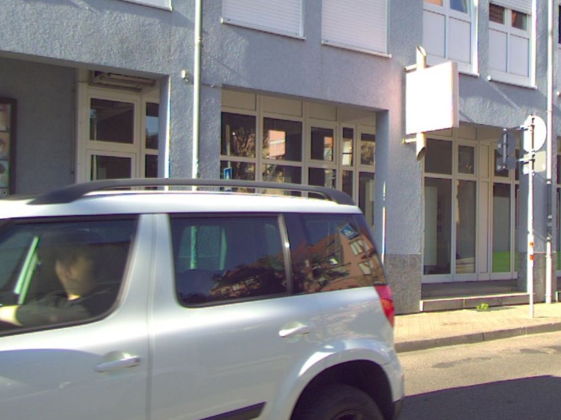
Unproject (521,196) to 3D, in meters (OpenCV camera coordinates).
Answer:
(4.96, -0.27, 13.30)

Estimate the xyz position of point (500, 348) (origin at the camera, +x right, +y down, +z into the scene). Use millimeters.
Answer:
(2980, 1804, 8741)

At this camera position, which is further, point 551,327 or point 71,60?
point 551,327

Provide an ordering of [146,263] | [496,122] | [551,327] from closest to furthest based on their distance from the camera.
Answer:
[146,263], [551,327], [496,122]

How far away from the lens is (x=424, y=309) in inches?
150

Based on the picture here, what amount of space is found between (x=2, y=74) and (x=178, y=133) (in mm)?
2683

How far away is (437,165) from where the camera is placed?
1552cm

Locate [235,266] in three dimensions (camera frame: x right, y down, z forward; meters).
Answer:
(-0.22, 0.26, 3.07)

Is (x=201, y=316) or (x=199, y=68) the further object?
(x=199, y=68)

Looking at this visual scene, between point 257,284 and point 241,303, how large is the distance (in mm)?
114

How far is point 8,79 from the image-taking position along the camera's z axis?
924 cm

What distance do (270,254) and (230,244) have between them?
200 mm

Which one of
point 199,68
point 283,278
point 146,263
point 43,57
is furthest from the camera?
point 199,68

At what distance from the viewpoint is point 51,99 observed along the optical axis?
31.4ft

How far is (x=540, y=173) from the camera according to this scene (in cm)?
1337

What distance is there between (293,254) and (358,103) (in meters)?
7.64

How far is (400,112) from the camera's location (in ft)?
36.5

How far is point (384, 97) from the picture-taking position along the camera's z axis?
36.0ft

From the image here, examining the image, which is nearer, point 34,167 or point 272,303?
point 272,303

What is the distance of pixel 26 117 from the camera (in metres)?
9.38

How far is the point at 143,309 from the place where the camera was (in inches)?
125

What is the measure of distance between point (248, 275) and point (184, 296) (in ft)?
1.18

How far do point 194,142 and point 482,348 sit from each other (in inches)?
186
